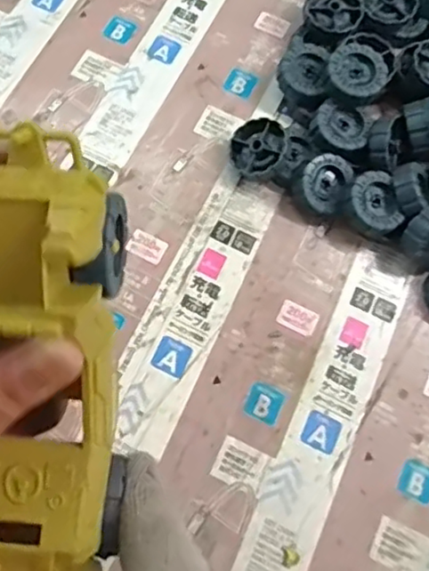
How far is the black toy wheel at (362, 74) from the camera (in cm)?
39.6
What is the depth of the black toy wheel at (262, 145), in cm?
39.6
